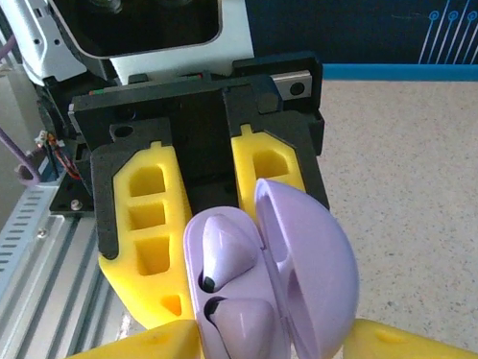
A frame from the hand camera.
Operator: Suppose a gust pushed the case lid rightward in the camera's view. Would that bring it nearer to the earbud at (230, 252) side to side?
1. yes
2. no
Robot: 2
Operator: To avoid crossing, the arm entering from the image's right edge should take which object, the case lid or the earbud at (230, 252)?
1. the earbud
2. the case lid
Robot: 2
